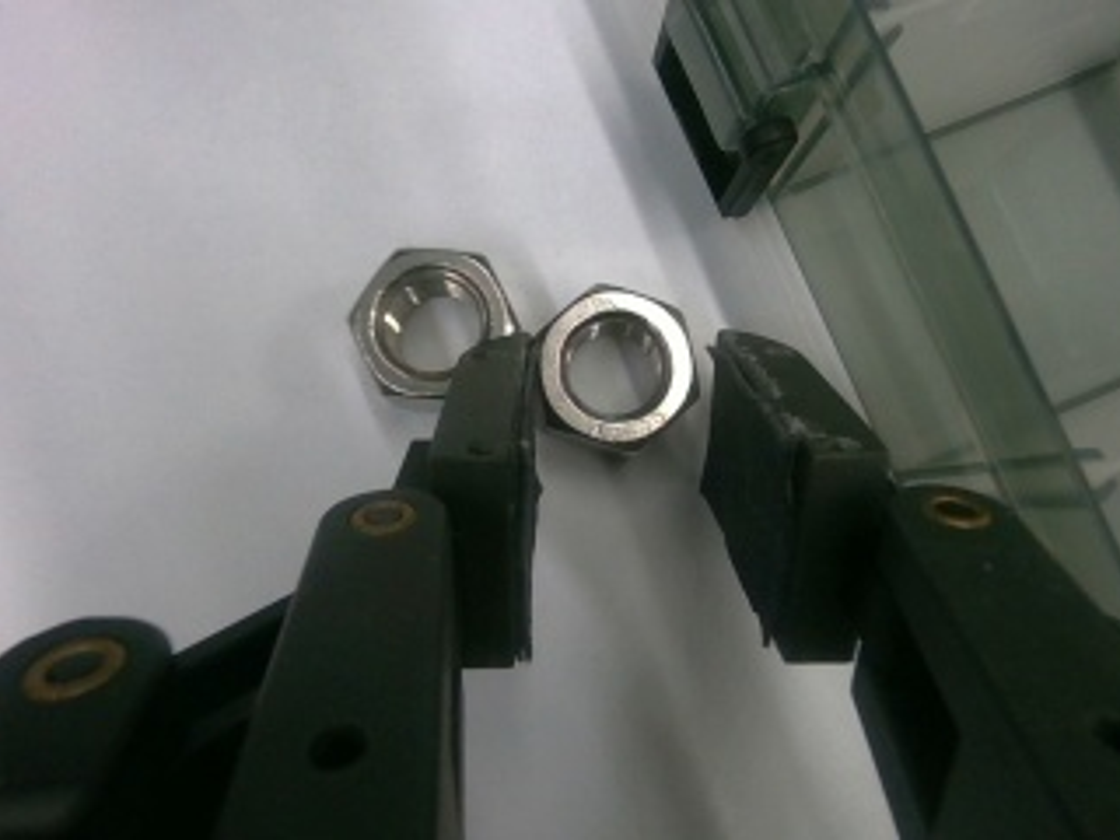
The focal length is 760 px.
- will need to grip the nut at (610, 309), how wide is it
Answer in a sentence.
- The real width of the nut at (610, 309) is roughly 1.9 cm.
